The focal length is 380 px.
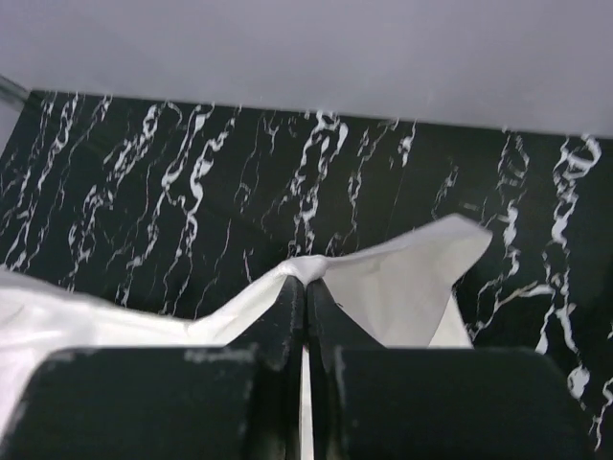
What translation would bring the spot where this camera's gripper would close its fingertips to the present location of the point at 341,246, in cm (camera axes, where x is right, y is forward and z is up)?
(2.9, 18.6, 0.8)

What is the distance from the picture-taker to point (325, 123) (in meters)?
0.375

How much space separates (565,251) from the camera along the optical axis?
10.81 inches

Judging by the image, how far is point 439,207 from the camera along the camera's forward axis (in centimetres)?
31.5

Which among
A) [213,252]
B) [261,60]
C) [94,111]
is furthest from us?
[94,111]

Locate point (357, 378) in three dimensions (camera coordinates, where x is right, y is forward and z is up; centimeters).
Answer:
(0.4, 3.3, -1.3)

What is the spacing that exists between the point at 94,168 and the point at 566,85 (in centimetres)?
50.4

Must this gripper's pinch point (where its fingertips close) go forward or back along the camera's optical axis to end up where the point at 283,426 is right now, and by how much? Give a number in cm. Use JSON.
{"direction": "back", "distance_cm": 9.2}

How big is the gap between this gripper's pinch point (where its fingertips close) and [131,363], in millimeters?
117

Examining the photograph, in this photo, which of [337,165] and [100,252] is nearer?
[337,165]

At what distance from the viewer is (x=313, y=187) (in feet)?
1.184

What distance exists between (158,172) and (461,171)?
0.328 meters

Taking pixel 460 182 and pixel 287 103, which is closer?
pixel 460 182

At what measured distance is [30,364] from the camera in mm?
385

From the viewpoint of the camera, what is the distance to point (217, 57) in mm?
338

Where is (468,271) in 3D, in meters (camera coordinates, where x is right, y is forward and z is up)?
(0.124, 0.293, -0.029)

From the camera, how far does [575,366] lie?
255 mm

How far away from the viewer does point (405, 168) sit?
0.334 metres

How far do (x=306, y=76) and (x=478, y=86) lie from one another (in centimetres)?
14.0

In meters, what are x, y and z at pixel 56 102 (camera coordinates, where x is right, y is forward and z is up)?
(-0.372, 0.544, 0.194)

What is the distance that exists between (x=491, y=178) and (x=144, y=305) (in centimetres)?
35.7

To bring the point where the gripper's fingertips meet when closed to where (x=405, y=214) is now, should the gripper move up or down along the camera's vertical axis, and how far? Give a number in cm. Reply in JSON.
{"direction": "up", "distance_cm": 3.7}

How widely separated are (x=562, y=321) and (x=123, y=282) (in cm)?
41.4

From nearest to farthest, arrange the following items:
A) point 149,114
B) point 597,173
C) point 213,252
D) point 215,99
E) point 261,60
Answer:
point 597,173, point 261,60, point 213,252, point 215,99, point 149,114

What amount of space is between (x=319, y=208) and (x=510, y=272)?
169 millimetres

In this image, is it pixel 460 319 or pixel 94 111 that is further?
pixel 94 111

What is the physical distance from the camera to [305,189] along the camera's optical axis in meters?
0.363
